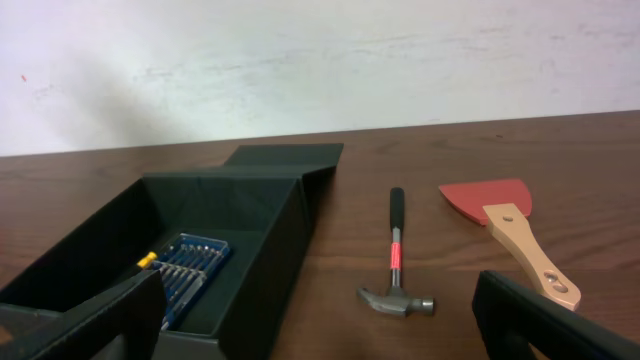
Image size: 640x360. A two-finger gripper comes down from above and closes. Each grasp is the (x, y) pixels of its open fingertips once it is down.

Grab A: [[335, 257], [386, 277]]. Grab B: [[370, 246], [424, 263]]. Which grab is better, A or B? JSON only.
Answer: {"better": "B", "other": "finger_hits_object"}

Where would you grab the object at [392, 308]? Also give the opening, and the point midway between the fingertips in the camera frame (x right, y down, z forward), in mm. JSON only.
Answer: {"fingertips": [[381, 242], [413, 241]], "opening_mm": 34, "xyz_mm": [84, 67, 341]}

